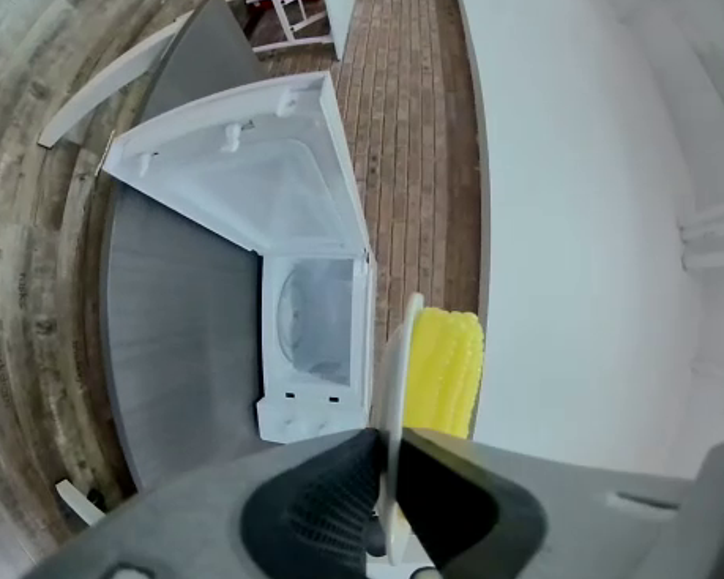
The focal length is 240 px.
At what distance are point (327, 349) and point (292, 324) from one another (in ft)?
0.322

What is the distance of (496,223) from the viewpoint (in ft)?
2.642

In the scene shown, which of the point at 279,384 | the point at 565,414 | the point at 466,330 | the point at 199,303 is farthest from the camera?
the point at 565,414

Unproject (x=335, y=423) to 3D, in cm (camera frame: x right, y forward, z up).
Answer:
(-6.3, 46.3, -28.6)

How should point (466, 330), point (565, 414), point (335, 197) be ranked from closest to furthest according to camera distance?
point (466, 330), point (335, 197), point (565, 414)

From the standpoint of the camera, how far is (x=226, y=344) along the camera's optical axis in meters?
0.417

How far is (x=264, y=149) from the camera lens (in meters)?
0.183

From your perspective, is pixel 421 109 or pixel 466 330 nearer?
pixel 466 330

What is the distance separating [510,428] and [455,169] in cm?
114.6

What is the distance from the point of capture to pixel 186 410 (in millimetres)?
303

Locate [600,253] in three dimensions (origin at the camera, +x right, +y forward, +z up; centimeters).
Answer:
(102.0, 74.4, 19.0)

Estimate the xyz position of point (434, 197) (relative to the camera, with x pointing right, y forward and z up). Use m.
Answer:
(0.301, 0.962, 0.396)

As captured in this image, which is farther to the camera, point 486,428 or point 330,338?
point 486,428

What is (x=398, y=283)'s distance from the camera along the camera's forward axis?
0.966 metres

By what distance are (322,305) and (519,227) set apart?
31.02 inches

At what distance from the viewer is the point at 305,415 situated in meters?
0.475

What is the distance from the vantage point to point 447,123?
96.8cm

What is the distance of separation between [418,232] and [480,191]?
342 millimetres

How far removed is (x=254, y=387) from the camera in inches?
19.68

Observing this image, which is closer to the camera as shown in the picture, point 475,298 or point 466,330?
point 466,330

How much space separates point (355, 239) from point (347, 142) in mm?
848

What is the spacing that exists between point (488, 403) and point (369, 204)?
3.116 ft

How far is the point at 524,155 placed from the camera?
0.798 m
